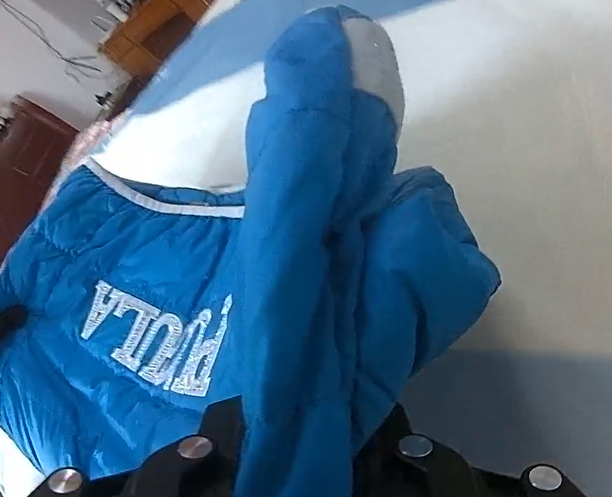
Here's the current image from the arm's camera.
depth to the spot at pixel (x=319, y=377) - 77 mm
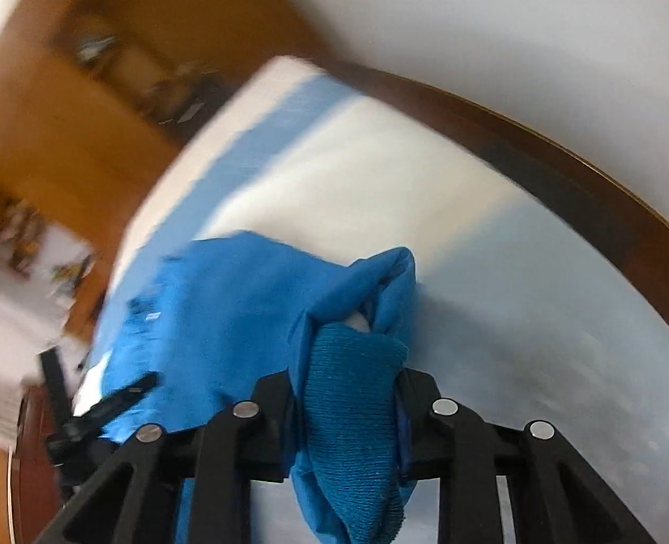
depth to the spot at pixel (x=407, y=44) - 1178 mm
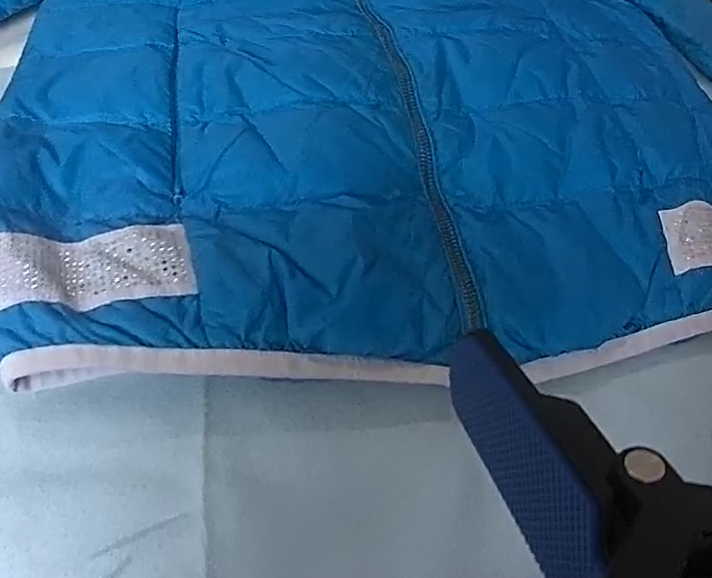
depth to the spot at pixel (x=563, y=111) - 282 mm
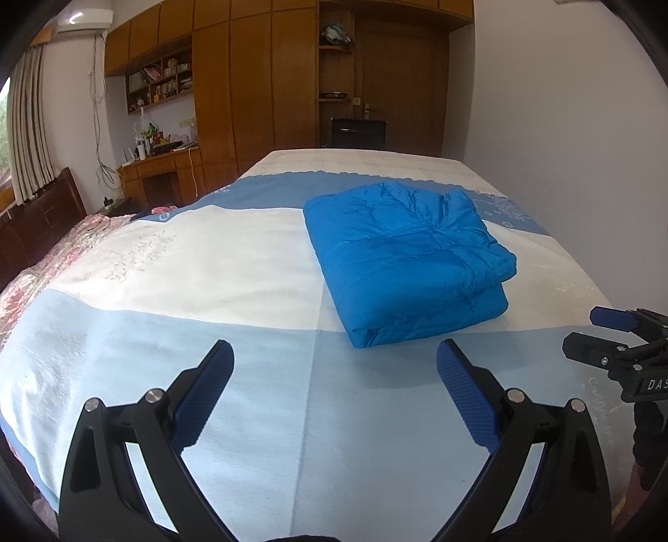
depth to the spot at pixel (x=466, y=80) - 1619 mm
